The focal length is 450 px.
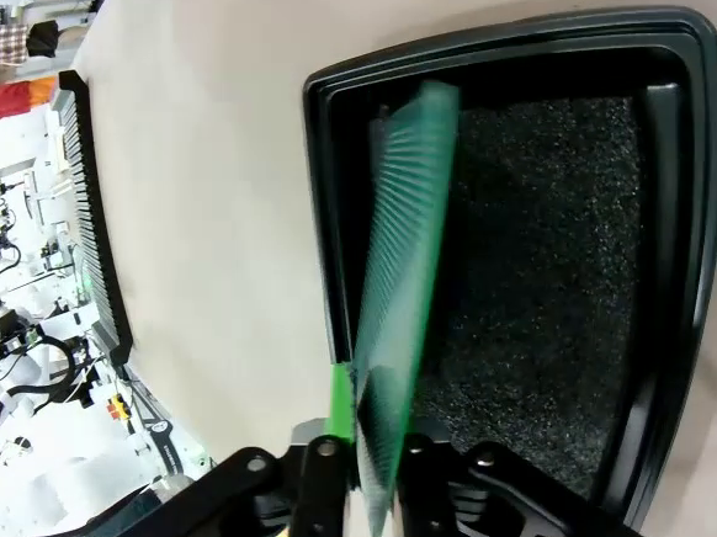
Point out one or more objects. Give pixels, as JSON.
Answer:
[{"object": "PCB", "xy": [401, 297]}]

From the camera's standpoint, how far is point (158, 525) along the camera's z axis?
8.1 centimetres

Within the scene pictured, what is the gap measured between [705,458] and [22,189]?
16.468 ft

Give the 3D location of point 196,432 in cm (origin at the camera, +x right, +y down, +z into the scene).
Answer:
(-21.4, 21.8, 53.5)

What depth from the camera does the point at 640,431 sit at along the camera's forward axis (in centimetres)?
11.1

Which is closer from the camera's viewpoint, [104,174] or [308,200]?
[308,200]

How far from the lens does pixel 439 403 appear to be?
0.567ft

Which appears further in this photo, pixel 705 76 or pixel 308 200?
pixel 308 200

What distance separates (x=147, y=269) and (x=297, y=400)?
0.301 meters

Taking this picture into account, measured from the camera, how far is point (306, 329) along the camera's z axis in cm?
26.2

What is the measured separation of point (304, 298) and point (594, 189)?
178 mm

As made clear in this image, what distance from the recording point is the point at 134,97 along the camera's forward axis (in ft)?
1.293

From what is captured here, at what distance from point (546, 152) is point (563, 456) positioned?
10.3 centimetres

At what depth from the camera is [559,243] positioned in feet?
0.402

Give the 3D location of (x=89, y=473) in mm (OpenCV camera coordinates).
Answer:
(-558, 427, 733)

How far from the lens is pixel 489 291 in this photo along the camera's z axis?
0.145m

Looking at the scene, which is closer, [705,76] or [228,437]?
[705,76]

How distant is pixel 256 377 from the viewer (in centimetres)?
33.3
